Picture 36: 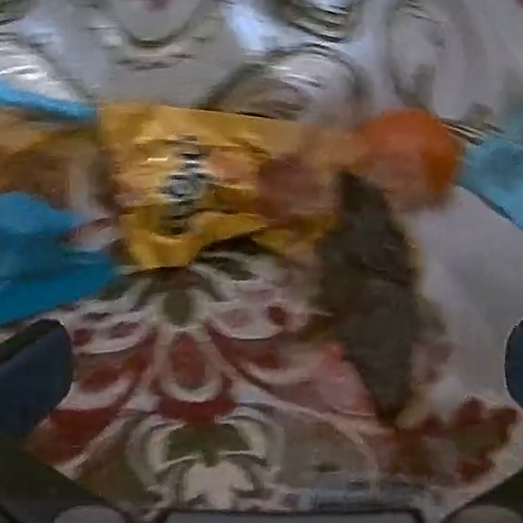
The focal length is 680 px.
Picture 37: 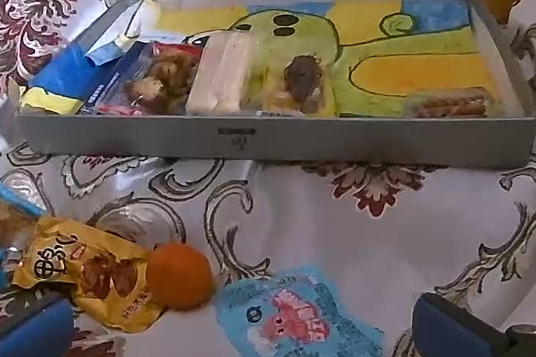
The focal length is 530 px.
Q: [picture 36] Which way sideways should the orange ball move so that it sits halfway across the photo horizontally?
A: left
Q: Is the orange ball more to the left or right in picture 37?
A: left
